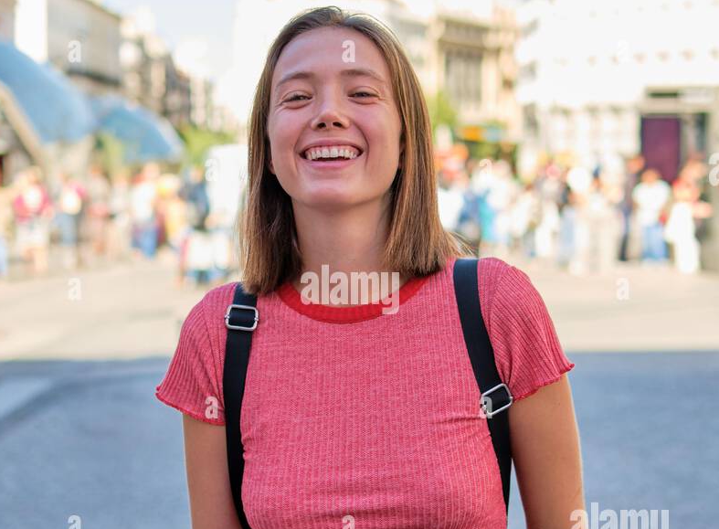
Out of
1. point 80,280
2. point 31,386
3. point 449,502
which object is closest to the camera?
point 449,502

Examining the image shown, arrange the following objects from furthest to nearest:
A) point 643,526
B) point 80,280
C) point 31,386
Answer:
point 80,280 → point 31,386 → point 643,526

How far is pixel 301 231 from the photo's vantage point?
2123 millimetres

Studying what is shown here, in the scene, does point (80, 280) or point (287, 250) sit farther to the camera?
point (80, 280)

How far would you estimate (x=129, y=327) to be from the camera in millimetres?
15518

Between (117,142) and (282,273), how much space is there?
48.5 m

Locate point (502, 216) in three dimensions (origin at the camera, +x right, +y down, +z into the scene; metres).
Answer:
(2.45, -0.82, 25.35)

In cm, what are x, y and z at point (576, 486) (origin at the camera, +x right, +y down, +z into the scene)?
(30, 31, 207)

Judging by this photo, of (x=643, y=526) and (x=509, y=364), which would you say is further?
(x=643, y=526)

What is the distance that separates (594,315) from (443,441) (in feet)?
46.3

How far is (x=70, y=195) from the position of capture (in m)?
25.2

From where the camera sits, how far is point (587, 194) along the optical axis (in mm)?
23726

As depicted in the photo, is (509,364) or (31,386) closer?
(509,364)

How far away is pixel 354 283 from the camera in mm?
2067

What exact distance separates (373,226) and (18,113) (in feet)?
124

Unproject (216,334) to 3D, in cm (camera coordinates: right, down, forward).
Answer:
(-20, 10, 206)

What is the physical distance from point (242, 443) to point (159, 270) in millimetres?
23845

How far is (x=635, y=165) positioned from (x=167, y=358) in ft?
45.2

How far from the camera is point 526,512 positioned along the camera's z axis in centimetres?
212

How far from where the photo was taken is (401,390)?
1.96m

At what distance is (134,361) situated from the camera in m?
12.7

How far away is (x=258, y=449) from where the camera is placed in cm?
201

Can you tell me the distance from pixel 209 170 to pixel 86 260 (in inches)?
422
